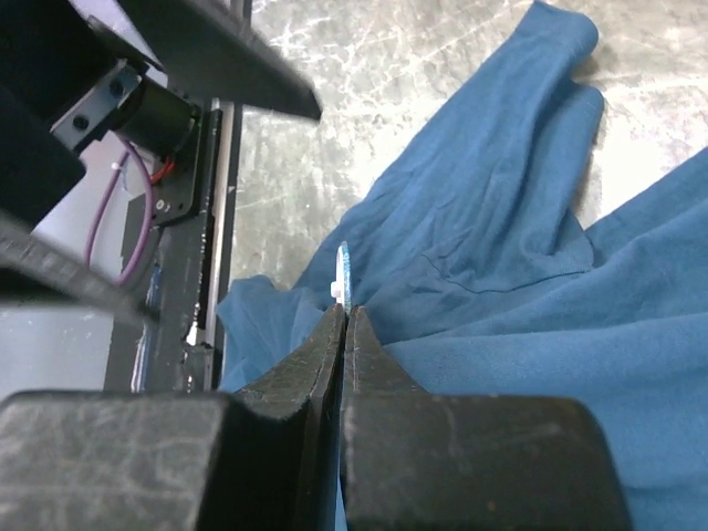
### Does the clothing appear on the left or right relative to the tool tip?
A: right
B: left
A

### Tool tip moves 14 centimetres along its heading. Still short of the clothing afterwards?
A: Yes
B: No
B

